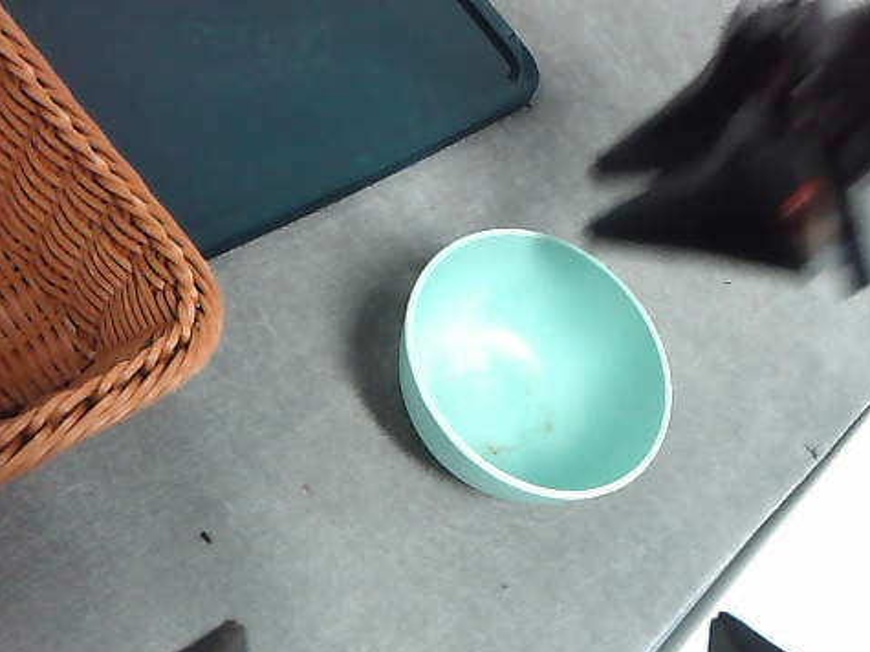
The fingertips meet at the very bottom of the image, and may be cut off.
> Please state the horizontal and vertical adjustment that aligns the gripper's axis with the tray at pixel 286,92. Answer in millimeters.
93 to the left, 87 up
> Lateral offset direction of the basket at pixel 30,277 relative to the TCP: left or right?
left
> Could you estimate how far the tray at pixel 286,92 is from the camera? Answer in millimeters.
395
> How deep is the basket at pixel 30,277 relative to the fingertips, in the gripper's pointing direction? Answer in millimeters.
206
